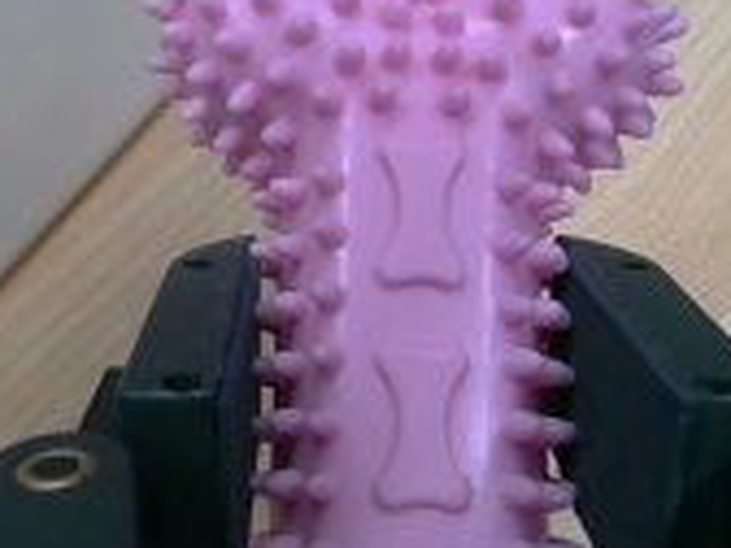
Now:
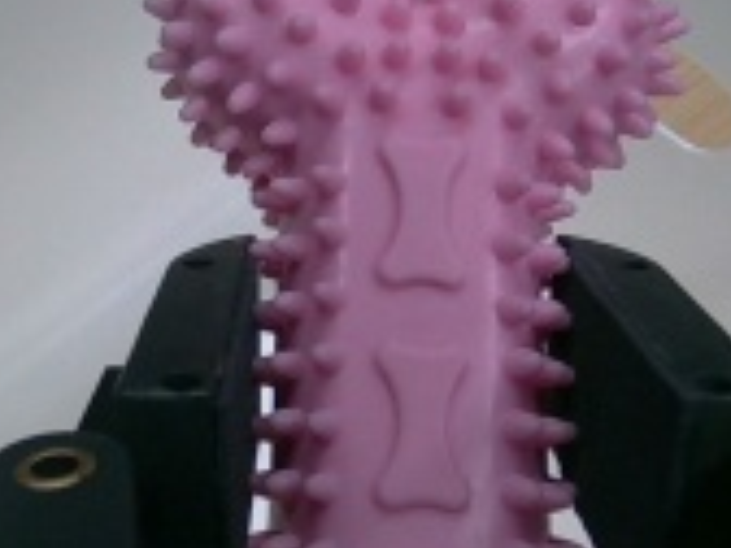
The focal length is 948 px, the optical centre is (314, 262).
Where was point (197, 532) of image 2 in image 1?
on the gripper
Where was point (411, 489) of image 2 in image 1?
moved
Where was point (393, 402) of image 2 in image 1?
moved
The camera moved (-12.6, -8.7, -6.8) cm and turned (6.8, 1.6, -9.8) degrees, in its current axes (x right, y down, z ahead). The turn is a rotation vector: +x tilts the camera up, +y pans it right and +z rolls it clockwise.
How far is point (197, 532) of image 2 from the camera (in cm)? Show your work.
Same point in image 1: it moves with the camera, so can't triangulate
Depth by eye ≈ 7.5 cm
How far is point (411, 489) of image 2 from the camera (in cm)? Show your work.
Same point in image 1: it moved, so can't triangulate
Depth by eye ≈ 7.8 cm
